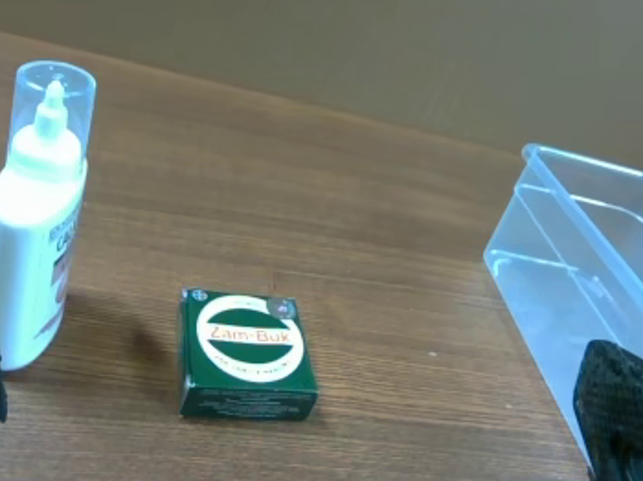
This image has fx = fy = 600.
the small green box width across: 6.3 cm
